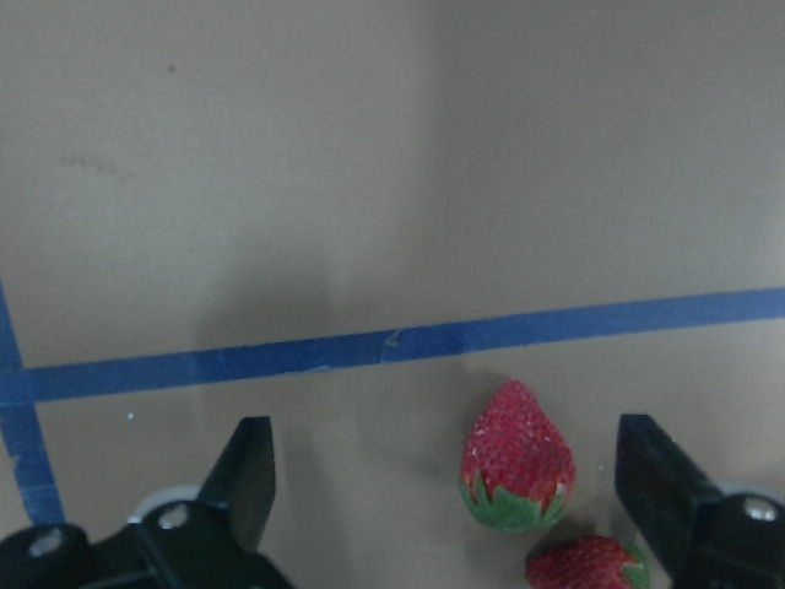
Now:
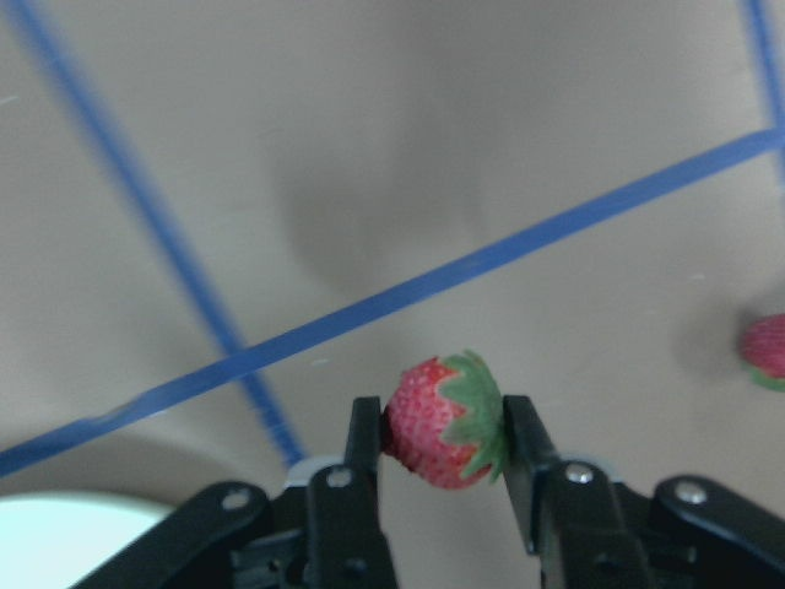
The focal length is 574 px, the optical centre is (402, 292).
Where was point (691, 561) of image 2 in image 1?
on the gripper
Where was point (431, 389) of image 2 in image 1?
moved
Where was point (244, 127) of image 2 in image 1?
out of view
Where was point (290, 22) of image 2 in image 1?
out of view
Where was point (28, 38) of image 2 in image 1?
out of view
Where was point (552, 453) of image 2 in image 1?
on the gripper
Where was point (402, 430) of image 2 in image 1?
moved
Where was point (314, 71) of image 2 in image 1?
out of view
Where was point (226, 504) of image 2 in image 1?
on the gripper
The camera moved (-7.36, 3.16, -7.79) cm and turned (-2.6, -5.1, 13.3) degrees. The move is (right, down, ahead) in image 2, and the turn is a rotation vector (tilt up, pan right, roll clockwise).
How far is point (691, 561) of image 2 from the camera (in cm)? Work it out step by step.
Same point in image 1: it moves with the camera, so can't triangulate
Estimated depth ≈ 9.7 cm
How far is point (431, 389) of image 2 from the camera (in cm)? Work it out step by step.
Same point in image 1: it moved, so can't triangulate
Estimated depth ≈ 13.0 cm
